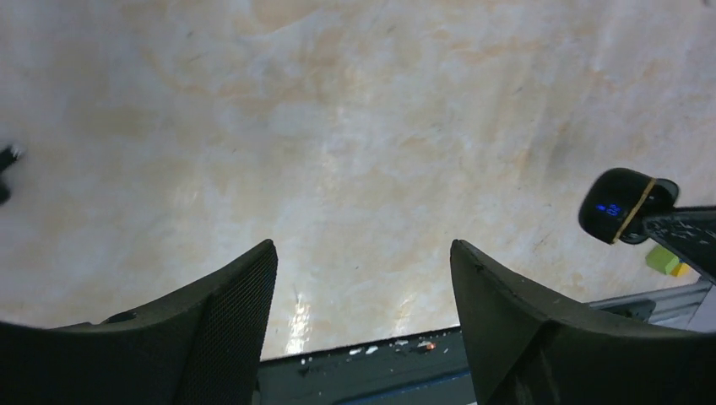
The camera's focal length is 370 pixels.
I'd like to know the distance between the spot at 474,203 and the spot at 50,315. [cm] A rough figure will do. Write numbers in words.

twenty-nine centimetres

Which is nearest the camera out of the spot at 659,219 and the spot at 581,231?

the spot at 659,219

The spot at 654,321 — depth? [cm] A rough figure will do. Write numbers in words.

sixty-one centimetres

